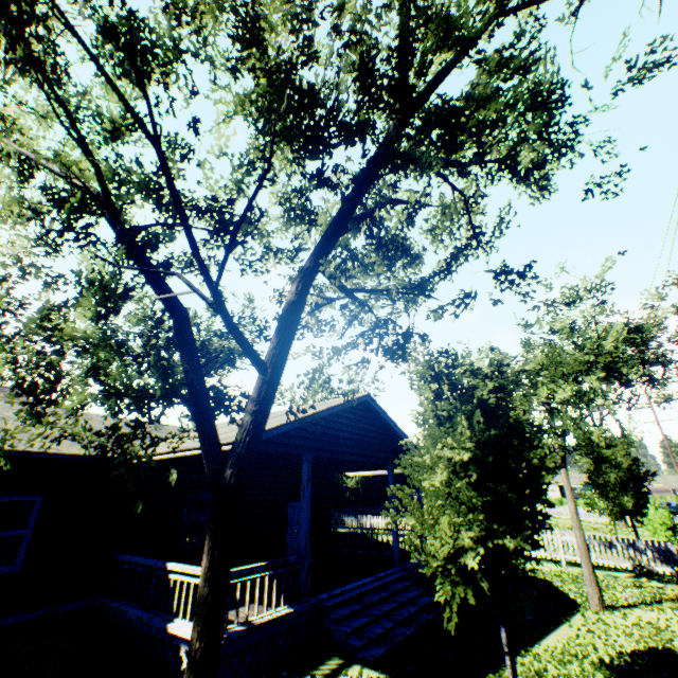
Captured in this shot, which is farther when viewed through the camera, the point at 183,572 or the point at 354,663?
the point at 183,572

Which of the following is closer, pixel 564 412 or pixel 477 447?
pixel 477 447

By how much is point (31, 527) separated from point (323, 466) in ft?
28.9

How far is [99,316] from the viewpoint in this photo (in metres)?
2.98

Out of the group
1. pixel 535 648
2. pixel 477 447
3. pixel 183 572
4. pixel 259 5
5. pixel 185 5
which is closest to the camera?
pixel 185 5

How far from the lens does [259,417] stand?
261cm

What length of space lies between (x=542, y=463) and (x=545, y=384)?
10181 millimetres

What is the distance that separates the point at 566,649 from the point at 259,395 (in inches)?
411

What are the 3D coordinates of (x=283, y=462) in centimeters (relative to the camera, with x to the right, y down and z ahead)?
(-191, 424, 1166)

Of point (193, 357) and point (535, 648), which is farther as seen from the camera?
point (535, 648)

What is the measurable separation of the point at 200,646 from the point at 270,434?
19.4ft

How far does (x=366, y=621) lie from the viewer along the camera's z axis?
841cm

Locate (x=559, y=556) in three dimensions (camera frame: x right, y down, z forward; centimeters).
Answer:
(1068, 1053, 1639)

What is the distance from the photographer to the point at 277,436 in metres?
8.86

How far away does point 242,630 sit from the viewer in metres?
6.66

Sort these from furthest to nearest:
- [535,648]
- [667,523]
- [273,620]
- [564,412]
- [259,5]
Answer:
1. [667,523]
2. [564,412]
3. [535,648]
4. [273,620]
5. [259,5]

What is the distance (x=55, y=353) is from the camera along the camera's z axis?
3.60m

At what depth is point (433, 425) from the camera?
23.3ft

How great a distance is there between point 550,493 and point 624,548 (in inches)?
2288

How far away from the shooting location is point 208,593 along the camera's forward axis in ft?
7.38

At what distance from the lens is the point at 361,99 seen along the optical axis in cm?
244

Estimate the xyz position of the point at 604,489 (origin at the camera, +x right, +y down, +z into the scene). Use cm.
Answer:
(1364, 776, 1742)

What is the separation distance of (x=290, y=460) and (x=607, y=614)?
34.9 ft
